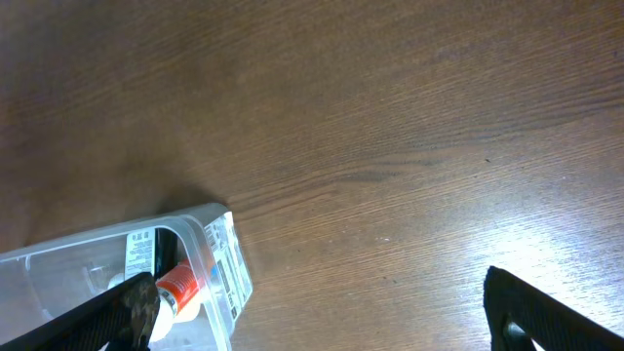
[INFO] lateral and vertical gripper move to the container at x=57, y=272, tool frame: 31.5 cm to the left, then 20.2 cm down
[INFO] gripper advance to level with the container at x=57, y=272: 22.9 cm
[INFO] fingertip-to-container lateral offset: 31.5 cm to the left
